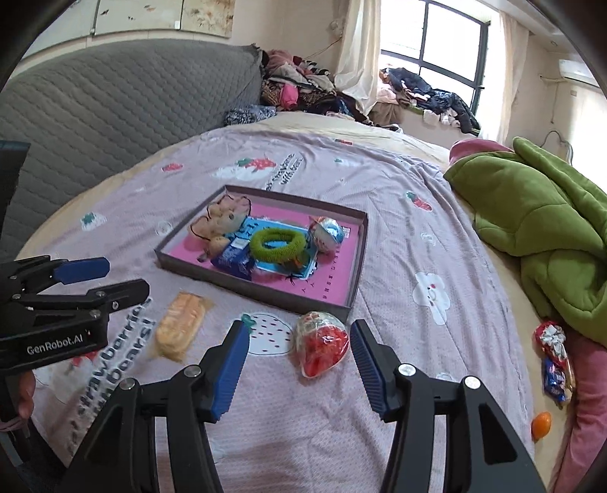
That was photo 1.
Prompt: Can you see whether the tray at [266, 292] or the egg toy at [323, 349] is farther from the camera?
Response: Comparing the egg toy at [323, 349] and the tray at [266, 292], the more distant object is the tray.

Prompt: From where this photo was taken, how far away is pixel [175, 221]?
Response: By my estimate, pixel [175, 221] is 15.6 in from the camera.

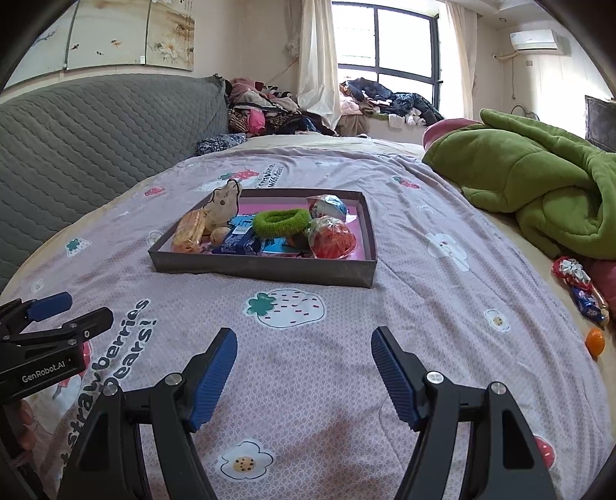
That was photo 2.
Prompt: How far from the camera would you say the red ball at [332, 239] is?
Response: The red ball at [332, 239] sits 10.1 in from the camera.

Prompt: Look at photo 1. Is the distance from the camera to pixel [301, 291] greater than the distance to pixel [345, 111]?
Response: No.

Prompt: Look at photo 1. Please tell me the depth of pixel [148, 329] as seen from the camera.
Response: Looking through the camera, pixel [148, 329] is about 9.4 in away.

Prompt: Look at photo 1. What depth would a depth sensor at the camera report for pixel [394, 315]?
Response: Along the camera's viewing axis, pixel [394, 315] is 11.3 in out.

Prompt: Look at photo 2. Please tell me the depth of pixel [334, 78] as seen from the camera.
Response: Seen from the camera, pixel [334, 78] lies at a depth of 73.6 in.

